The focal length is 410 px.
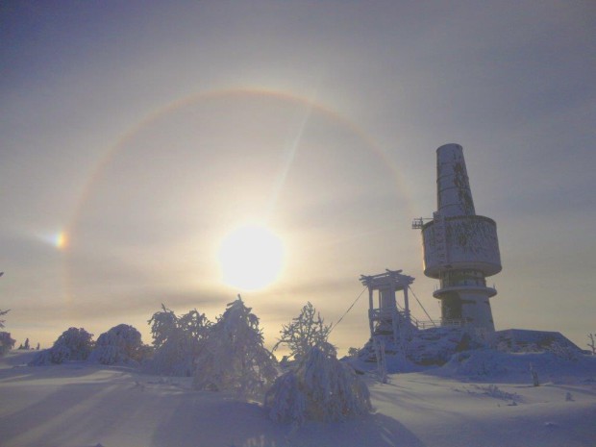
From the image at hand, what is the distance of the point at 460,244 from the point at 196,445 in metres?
45.2

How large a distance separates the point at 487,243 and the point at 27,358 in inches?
1767

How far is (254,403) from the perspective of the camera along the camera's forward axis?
9.64m

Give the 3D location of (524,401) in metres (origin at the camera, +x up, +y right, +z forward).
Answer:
(-5.24, 6.66, 12.16)

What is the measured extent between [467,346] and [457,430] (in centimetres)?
3445

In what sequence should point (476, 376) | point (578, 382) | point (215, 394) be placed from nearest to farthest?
point (215, 394), point (578, 382), point (476, 376)

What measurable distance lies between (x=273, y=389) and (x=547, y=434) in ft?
17.6

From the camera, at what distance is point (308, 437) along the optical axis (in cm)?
777

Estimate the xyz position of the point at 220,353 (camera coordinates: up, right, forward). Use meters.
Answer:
(-3.54, -2.11, 11.27)

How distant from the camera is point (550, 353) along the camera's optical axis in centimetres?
2641

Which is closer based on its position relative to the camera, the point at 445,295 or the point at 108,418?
the point at 108,418

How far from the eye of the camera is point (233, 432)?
7594 mm

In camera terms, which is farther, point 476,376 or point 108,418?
point 476,376

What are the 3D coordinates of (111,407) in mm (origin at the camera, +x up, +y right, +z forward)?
(-3662, -3710, 8242)

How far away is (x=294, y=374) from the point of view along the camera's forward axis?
943cm

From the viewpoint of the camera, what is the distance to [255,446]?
7.05 meters

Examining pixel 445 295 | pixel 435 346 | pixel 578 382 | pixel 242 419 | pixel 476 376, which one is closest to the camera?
pixel 242 419

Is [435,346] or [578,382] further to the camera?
[435,346]

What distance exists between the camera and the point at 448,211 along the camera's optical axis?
50188 mm

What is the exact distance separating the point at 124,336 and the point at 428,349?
89.7 feet

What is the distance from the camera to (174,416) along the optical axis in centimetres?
803

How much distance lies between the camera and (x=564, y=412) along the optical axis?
336 inches

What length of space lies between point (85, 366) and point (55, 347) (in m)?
5.25
